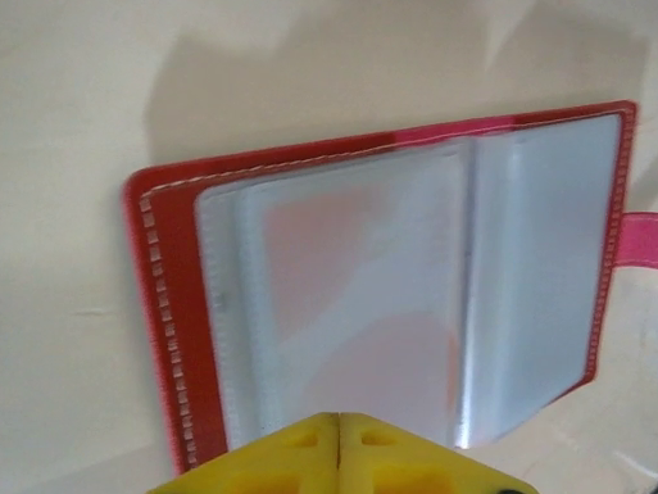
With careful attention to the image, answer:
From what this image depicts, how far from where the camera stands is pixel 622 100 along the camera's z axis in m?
0.164

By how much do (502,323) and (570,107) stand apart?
6.7 centimetres

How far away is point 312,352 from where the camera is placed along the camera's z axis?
0.107 m

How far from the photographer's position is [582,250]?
6.24 inches

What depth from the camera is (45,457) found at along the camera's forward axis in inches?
3.52

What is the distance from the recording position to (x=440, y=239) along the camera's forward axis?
12.1 centimetres

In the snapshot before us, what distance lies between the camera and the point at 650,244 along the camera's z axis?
182 millimetres

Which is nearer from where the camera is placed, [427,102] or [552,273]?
[427,102]

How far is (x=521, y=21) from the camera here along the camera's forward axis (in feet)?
0.418

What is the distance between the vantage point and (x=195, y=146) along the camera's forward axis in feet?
0.294

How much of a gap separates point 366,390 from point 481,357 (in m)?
0.042

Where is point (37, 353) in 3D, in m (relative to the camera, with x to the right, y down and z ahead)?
(-0.049, 0.018, 0.084)

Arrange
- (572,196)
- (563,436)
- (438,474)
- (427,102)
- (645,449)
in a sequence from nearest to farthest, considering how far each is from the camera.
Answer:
(438,474)
(427,102)
(572,196)
(563,436)
(645,449)

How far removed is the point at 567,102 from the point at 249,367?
0.119 meters

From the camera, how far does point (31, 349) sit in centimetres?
8.3

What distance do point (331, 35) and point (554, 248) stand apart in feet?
0.305

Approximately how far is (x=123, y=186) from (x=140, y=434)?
4.9 cm

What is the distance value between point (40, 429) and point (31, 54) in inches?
2.44

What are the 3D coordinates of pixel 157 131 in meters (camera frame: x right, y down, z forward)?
(-0.029, -0.019, 0.085)

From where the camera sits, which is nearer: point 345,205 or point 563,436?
point 345,205

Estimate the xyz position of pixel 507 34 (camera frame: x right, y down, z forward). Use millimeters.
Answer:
(45, -53, 126)

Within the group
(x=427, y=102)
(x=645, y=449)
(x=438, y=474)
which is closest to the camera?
(x=438, y=474)

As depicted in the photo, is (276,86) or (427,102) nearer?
(276,86)
